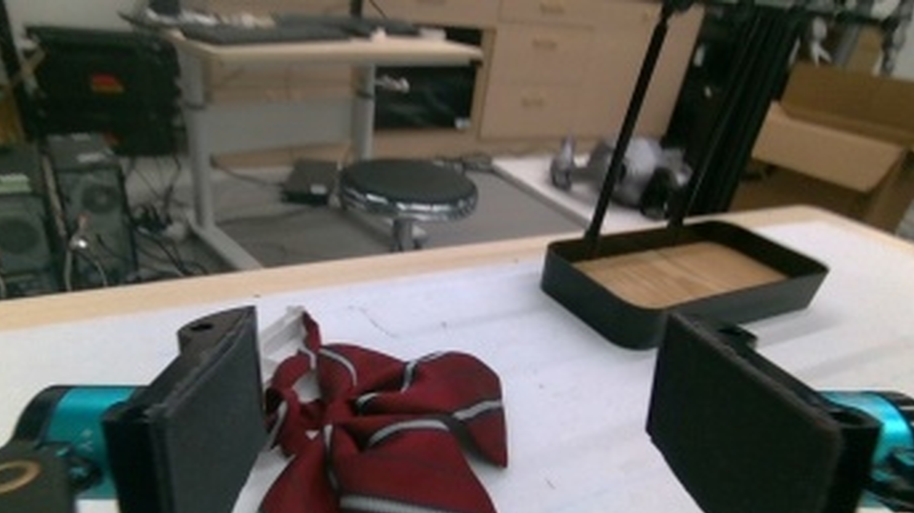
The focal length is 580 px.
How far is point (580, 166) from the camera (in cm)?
261.4
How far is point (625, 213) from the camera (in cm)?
242.1
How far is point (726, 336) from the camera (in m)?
0.090
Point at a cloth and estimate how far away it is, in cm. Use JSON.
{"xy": [375, 498], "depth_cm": 21.0}
